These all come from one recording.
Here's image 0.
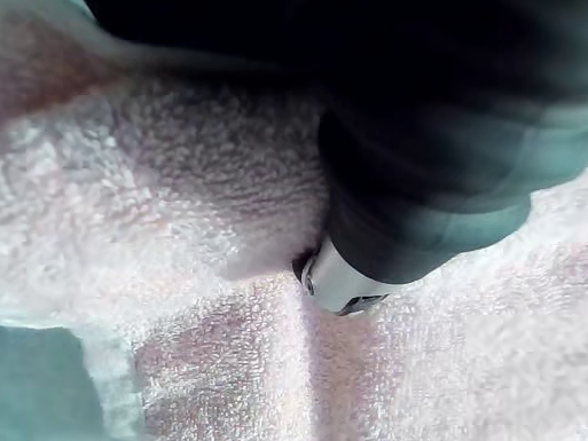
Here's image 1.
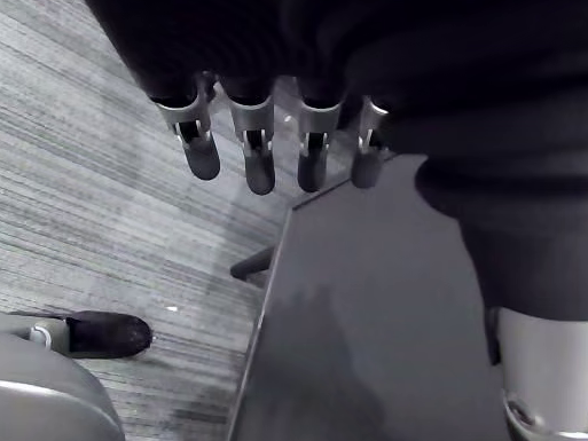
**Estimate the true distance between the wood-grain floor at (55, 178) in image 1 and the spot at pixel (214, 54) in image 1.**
about 57.4cm

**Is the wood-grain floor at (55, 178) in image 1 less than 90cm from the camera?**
yes

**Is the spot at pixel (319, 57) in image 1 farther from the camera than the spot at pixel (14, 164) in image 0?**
no

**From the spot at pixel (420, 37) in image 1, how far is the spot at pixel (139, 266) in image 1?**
about 60.1cm

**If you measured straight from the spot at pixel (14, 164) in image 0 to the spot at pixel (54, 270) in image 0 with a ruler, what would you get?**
about 3.2cm

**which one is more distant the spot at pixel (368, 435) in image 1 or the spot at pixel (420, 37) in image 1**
the spot at pixel (368, 435) in image 1

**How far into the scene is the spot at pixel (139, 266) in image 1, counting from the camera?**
about 57.9cm

